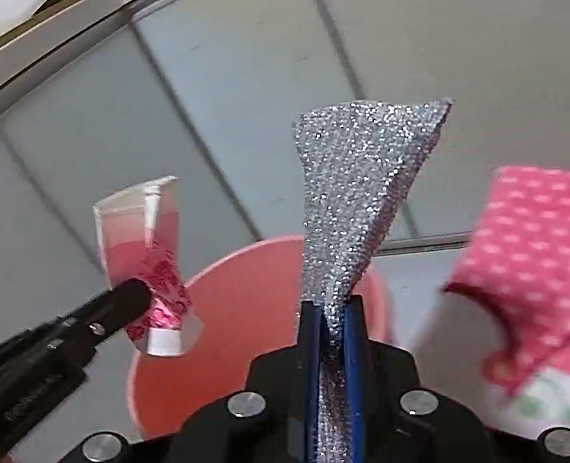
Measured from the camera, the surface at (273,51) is seventy-seven centimetres away.
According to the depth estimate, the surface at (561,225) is twenty-eight centimetres from the camera.
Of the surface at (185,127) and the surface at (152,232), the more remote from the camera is the surface at (185,127).
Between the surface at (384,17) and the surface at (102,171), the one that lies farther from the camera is the surface at (102,171).
